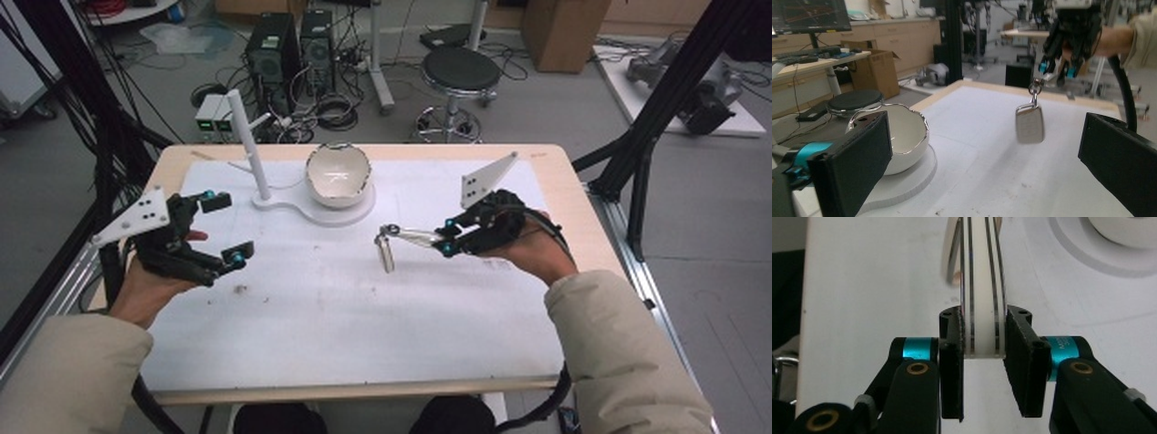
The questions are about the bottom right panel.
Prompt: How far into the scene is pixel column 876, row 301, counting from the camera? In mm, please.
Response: ~273mm

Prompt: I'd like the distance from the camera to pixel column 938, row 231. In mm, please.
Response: ~316mm

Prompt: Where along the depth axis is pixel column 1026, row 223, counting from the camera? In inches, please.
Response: ~12.9in

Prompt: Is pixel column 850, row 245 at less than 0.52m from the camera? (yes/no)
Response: Yes

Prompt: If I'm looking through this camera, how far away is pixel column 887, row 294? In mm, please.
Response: ~278mm

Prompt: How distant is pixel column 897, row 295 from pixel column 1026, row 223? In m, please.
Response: ~0.190m

